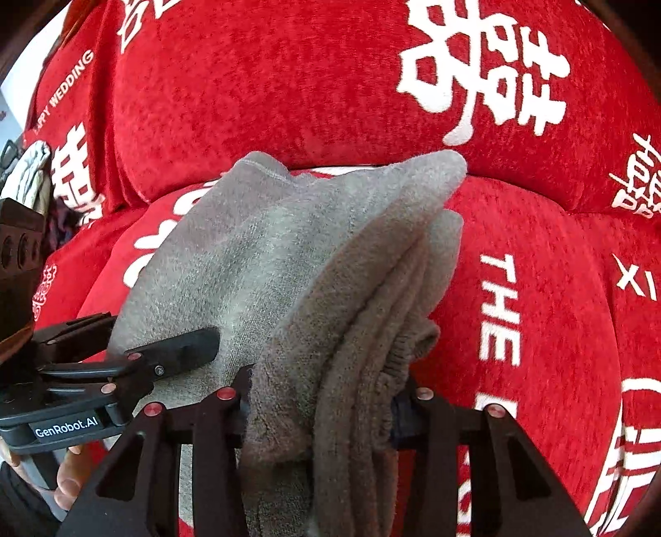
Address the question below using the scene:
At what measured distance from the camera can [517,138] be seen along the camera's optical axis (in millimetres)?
172

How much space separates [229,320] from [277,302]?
0.091 feet

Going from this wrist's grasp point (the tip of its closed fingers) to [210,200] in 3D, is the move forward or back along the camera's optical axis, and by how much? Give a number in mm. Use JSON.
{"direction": "forward", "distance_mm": 58}

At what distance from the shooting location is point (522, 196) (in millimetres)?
222

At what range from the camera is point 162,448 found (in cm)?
5.2

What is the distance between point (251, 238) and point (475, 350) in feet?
0.53

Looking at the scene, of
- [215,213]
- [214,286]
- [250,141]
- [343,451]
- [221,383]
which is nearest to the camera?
[343,451]

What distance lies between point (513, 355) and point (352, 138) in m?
0.25

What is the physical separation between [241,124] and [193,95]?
0.08m

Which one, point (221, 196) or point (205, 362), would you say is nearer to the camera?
point (205, 362)

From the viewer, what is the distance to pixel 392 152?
0.814 feet

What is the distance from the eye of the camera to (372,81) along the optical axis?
0.579 feet

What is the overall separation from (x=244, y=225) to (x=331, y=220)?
0.06 m

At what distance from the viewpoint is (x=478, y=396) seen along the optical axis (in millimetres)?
127

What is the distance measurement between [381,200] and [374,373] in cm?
9.8

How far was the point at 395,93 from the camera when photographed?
181 millimetres

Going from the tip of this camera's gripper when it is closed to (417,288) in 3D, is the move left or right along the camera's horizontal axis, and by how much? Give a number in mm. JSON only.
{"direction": "right", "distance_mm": 35}

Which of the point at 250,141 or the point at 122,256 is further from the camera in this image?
the point at 122,256

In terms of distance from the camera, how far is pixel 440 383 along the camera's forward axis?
0.454 feet

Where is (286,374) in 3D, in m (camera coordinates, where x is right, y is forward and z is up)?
(-0.013, 0.084, -0.032)

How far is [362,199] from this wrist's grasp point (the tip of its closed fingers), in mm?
91

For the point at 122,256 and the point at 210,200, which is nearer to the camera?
the point at 210,200

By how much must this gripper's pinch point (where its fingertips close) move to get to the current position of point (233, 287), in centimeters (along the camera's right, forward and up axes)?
(-5.1, 0.4, 3.3)

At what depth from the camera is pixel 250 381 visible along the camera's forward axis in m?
0.09

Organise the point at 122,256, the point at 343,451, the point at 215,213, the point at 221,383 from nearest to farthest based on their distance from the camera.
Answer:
the point at 343,451, the point at 221,383, the point at 215,213, the point at 122,256

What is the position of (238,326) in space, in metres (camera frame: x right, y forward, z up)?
(-0.043, 0.122, -0.023)

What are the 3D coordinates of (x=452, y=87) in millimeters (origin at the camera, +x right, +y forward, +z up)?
(116, 158, 176)
